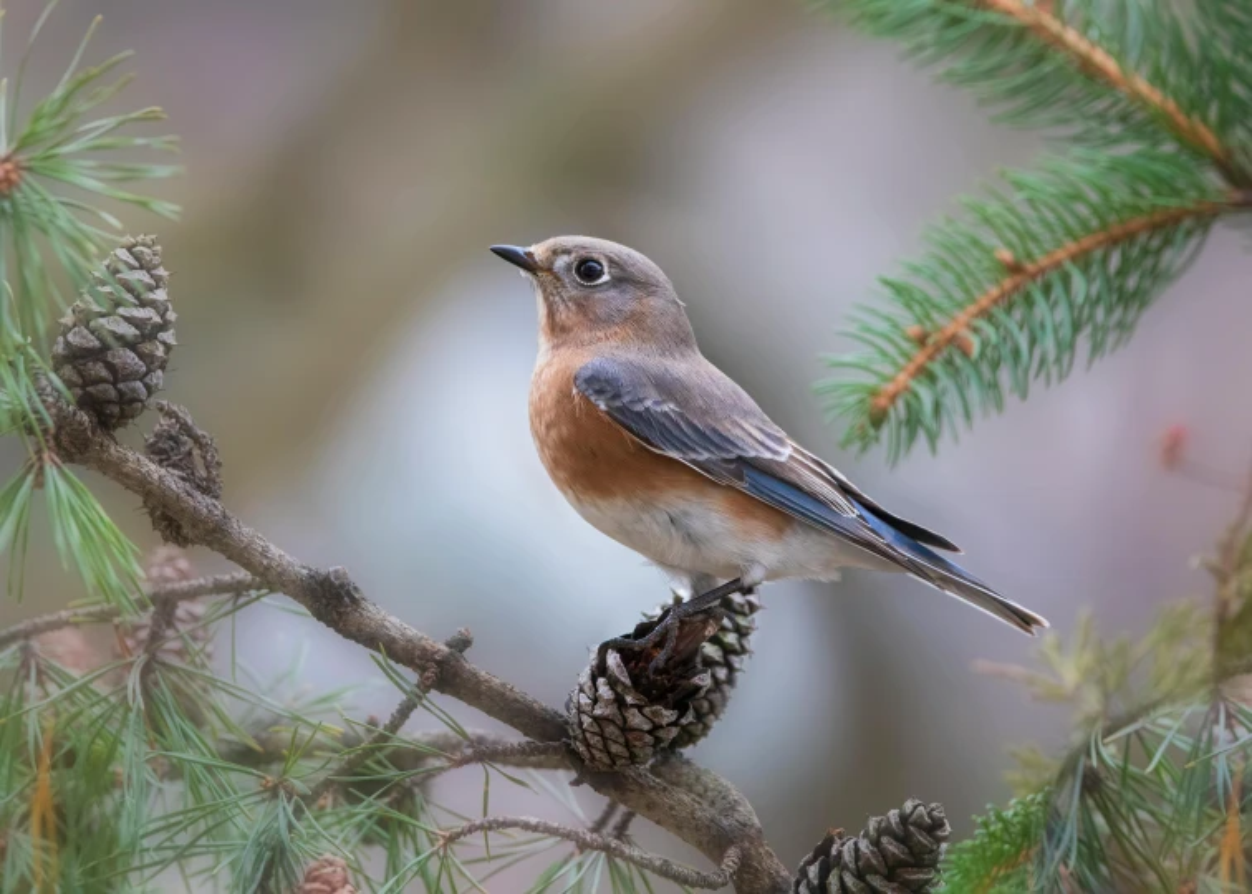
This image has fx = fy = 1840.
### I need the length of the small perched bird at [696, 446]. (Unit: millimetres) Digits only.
175

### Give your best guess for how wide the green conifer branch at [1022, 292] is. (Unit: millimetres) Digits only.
48

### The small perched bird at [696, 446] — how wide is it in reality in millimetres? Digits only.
51

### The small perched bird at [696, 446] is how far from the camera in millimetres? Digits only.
482

